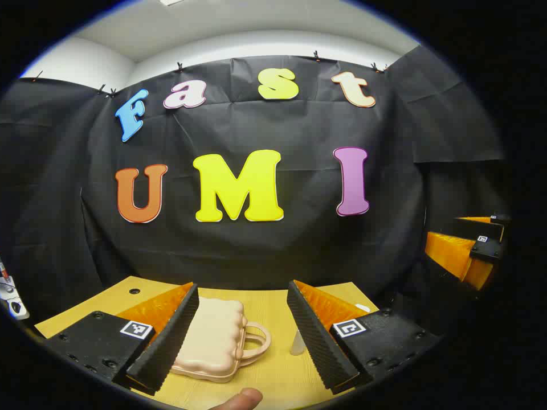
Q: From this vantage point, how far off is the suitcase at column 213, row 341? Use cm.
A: about 22.6 centimetres
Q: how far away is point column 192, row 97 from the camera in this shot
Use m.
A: about 0.619 metres
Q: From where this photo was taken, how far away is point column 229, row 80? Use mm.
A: about 622 millimetres
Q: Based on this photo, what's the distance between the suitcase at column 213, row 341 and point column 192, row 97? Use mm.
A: about 965 millimetres
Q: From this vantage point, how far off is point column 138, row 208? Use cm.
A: about 61.3 centimetres
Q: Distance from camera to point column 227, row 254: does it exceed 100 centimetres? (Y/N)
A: N
